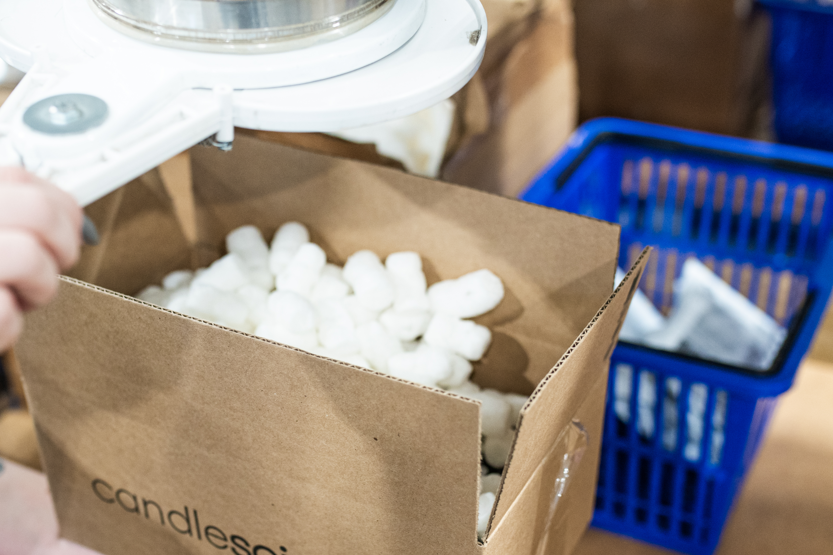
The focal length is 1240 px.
The z-distance from the camera to the gray metal knob at pixel x=66, y=114 is 53.2 cm.
Of the two, the white packing peanut at pixel x=467, y=294 and the surface at x=31, y=52, the farther is the white packing peanut at pixel x=467, y=294.
The distance between the camera and the surface at x=474, y=284 comes out to 69.6 cm.
